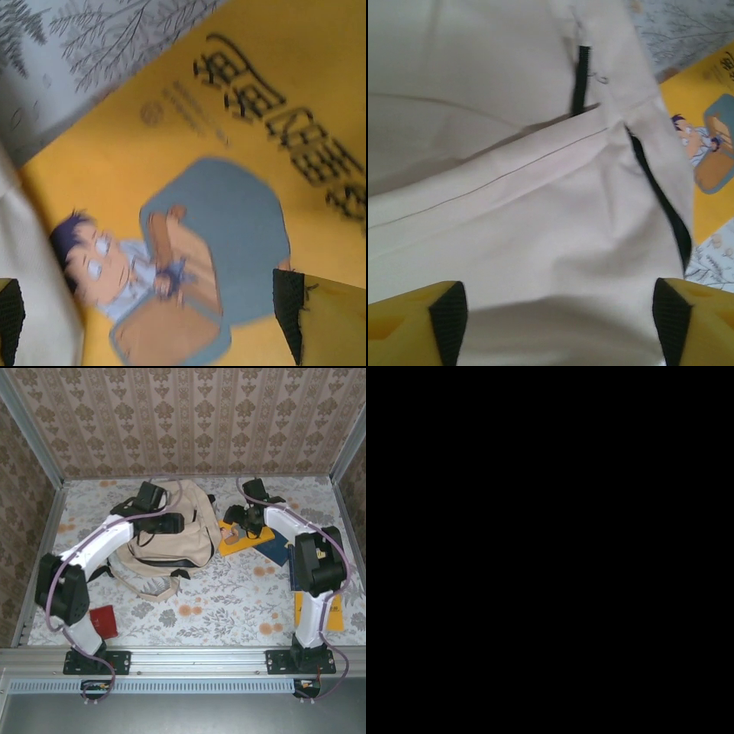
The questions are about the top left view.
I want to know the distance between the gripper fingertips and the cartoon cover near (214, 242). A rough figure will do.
Approximately 4cm
